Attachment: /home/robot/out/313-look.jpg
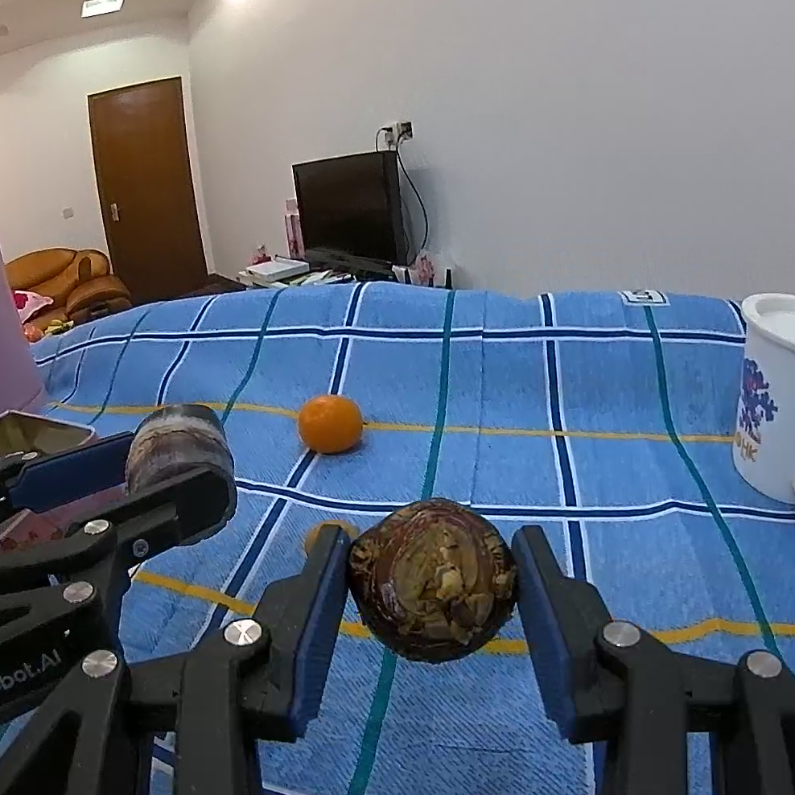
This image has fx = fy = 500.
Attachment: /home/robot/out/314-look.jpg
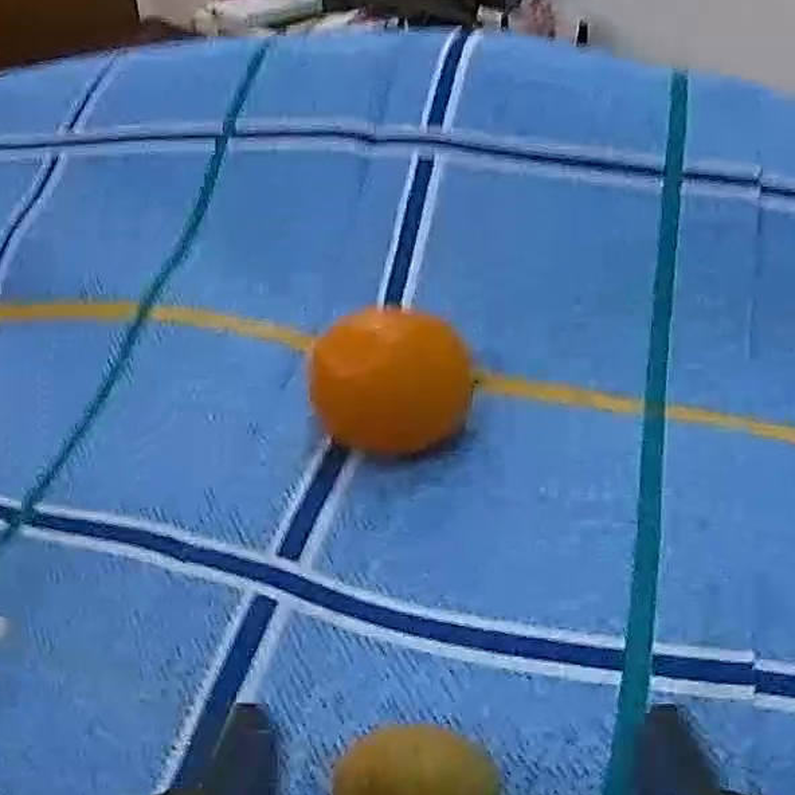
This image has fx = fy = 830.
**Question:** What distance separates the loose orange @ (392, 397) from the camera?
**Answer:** About 191 millimetres

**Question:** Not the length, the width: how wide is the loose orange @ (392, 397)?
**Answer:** About 42 millimetres

